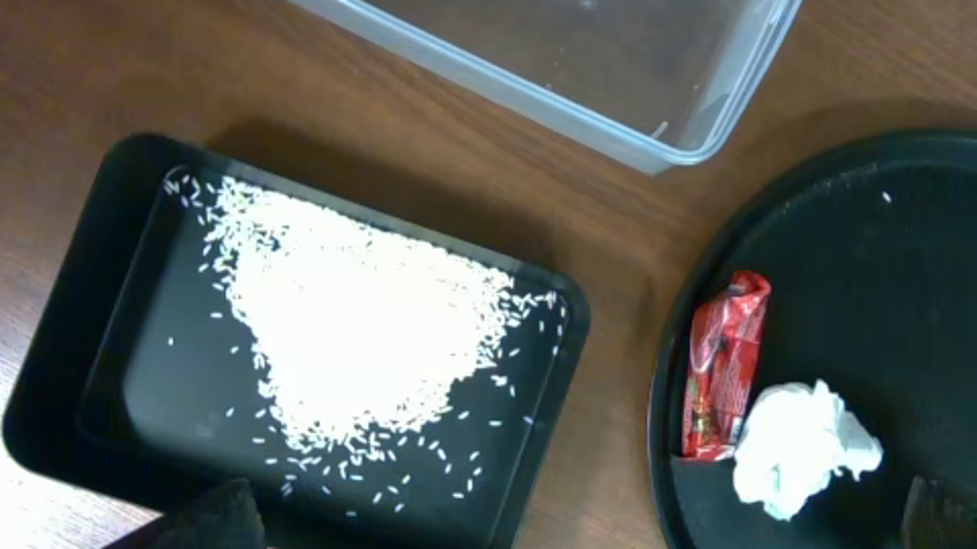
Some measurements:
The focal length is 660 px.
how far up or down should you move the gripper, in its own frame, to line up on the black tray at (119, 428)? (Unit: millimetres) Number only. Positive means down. 167
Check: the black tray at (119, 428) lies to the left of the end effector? Yes.
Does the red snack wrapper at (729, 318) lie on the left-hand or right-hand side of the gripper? right
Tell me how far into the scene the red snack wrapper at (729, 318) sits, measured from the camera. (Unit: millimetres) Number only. 382
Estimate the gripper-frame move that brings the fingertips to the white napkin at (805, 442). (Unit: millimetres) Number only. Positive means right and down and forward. 122, 174, 223
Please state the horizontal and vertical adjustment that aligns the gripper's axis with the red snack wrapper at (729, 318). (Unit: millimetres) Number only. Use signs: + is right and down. 81, 116
